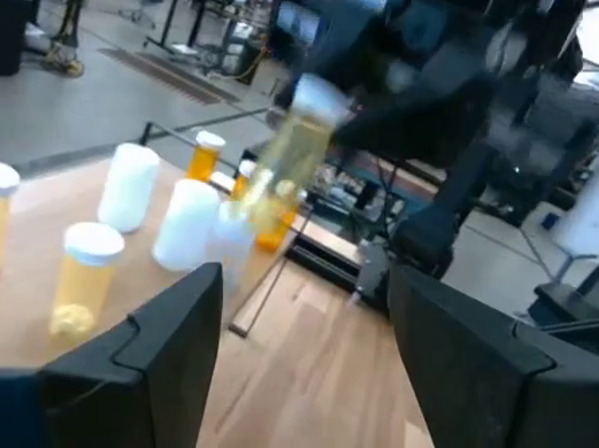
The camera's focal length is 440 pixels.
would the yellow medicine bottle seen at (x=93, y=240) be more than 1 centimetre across Yes.
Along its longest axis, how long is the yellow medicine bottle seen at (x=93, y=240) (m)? 0.062
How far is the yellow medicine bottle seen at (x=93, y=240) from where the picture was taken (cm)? 21.0
